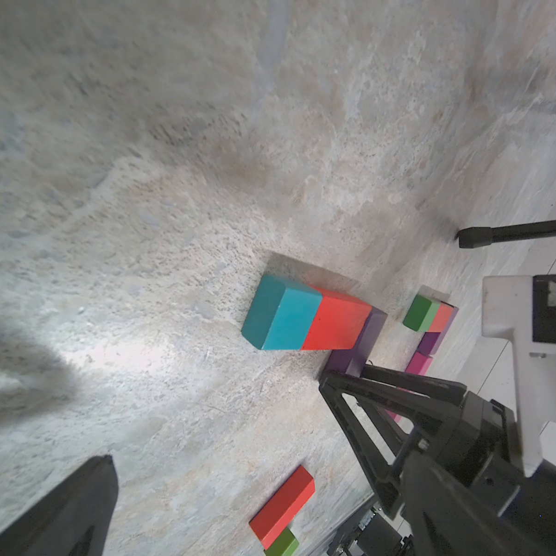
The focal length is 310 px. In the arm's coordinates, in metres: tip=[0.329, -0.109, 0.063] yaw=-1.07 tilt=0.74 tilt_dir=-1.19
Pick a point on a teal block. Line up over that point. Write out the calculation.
Teal block: pixel (287, 302)
Spot straight below the gripper: (178, 373)
Error right in the image ≈ 0.046 m
Error up in the image ≈ 0.019 m
Image right, in the arm's axes = (cos(yaw), sin(yaw)) = (cos(-1.07), sin(-1.07)) = (0.480, -0.877)
Image up, in the arm's axes = (-sin(yaw), cos(yaw)) = (0.877, 0.480)
Move = error right · image right + error up · image up = 0.046 · (0.480, -0.877) + 0.019 · (0.877, 0.480) = (0.039, -0.031) m
New position = tip + move = (0.329, -0.109) + (0.039, -0.031) = (0.368, -0.140) m
Distance to move = √(0.039² + (-0.031)²) = 0.050 m
Lined up before the move (within 0.02 m)? 0.050 ≥ 0.02, so no
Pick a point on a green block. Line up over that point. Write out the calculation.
Green block: pixel (423, 309)
Spot straight below the gripper: (178, 373)
Error right in the image ≈ 0.227 m
Error up in the image ≈ -0.068 m (measured in the arm's xy plane; from this camera angle, the point appears above the landing spot)
Image right, in the arm's axes = (cos(yaw), sin(yaw)) = (cos(-1.07), sin(-1.07)) = (0.480, -0.877)
Image up, in the arm's axes = (-sin(yaw), cos(yaw)) = (0.877, 0.480)
Move = error right · image right + error up · image up = 0.227 · (0.480, -0.877) + (-0.068) · (0.877, 0.480) = (0.049, -0.232) m
New position = tip + move = (0.329, -0.109) + (0.049, -0.232) = (0.378, -0.341) m
Distance to move = √(0.049² + (-0.232)²) = 0.237 m
Lined up before the move (within 0.02 m)? 0.237 ≥ 0.02, so no
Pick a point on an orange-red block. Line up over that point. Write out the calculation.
Orange-red block: pixel (343, 313)
Spot straight below the gripper: (178, 373)
Error right in the image ≈ 0.088 m
Error up in the image ≈ -0.006 m (measured in the arm's xy plane; from this camera angle, the point appears above the landing spot)
Image right, in the arm's axes = (cos(yaw), sin(yaw)) = (cos(-1.07), sin(-1.07)) = (0.480, -0.877)
Image up, in the arm's axes = (-sin(yaw), cos(yaw)) = (0.877, 0.480)
Move = error right · image right + error up · image up = 0.088 · (0.480, -0.877) + (-0.006) · (0.877, 0.480) = (0.037, -0.080) m
New position = tip + move = (0.329, -0.109) + (0.037, -0.080) = (0.366, -0.189) m
Distance to move = √(0.037² + (-0.080)²) = 0.088 m
Lined up before the move (within 0.02 m)? 0.088 ≥ 0.02, so no
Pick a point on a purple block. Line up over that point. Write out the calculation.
Purple block: pixel (345, 362)
Spot straight below the gripper: (178, 373)
Error right in the image ≈ 0.105 m
Error up in the image ≈ -0.050 m (measured in the arm's xy plane; from this camera angle, the point appears above the landing spot)
Image right, in the arm's axes = (cos(yaw), sin(yaw)) = (cos(-1.07), sin(-1.07)) = (0.480, -0.877)
Image up, in the arm's axes = (-sin(yaw), cos(yaw)) = (0.877, 0.480)
Move = error right · image right + error up · image up = 0.105 · (0.480, -0.877) + (-0.050) · (0.877, 0.480) = (0.007, -0.116) m
New position = tip + move = (0.329, -0.109) + (0.007, -0.116) = (0.336, -0.225) m
Distance to move = √(0.007² + (-0.116)²) = 0.116 m
Lined up before the move (within 0.02 m)? 0.116 ≥ 0.02, so no
